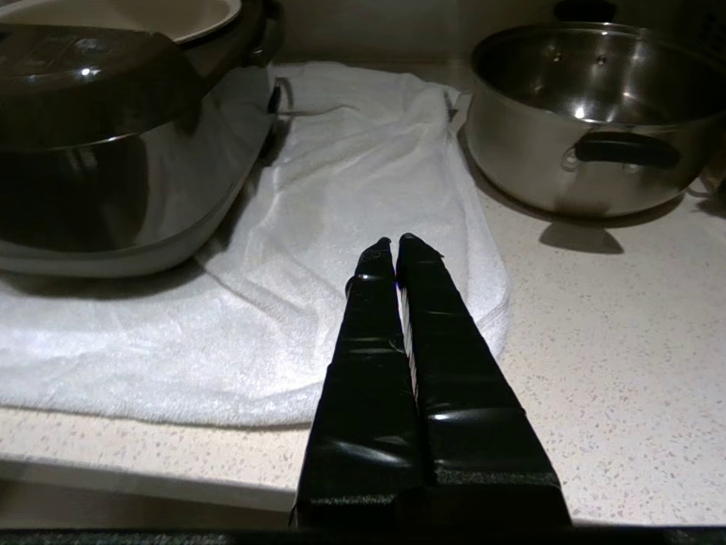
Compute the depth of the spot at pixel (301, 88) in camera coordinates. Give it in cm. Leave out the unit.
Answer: 65.5
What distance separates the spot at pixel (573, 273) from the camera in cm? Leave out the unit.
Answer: 44.5
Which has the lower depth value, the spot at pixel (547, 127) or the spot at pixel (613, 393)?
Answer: spot at pixel (613, 393)
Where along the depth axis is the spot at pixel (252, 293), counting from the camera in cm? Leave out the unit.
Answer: 39.7
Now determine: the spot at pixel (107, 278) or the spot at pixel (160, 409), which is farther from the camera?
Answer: spot at pixel (107, 278)
